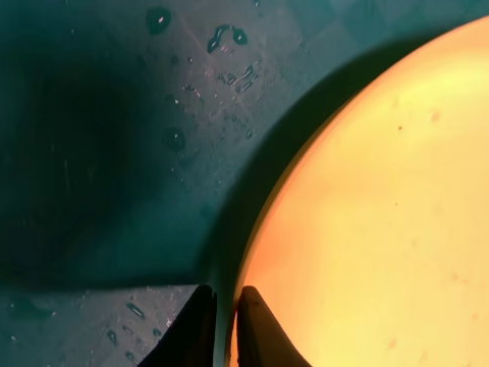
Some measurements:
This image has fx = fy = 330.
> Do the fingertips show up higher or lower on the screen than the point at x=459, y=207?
Lower
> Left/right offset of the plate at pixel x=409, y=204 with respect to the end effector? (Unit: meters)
Right 0.065 meters
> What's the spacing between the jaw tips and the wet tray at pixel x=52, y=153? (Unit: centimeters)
6.2 centimeters
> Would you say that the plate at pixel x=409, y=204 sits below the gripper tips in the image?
No
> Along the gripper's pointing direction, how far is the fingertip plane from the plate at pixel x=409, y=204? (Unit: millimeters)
31 millimeters
